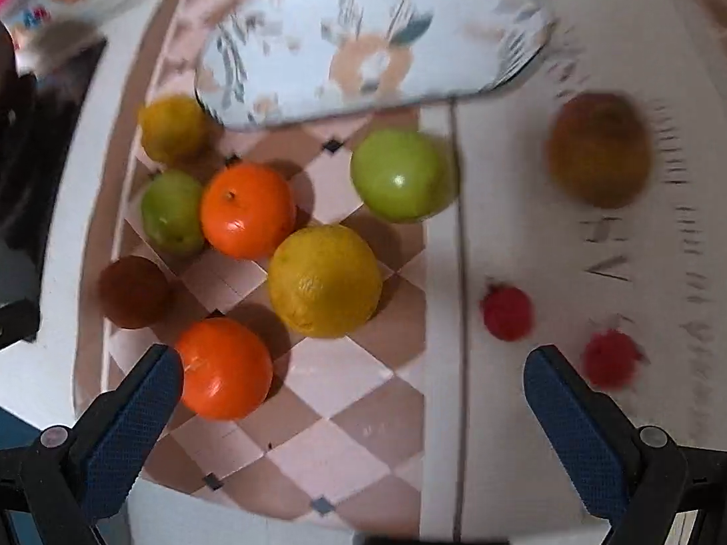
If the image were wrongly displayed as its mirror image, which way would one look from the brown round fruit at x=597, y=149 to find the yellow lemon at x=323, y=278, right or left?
right
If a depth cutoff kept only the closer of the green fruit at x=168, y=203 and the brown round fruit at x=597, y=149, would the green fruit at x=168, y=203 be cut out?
yes
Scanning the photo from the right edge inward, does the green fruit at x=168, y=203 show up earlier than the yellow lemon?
no
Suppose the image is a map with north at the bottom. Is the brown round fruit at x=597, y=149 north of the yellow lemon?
no
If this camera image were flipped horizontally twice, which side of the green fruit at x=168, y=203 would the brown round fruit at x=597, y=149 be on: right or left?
right
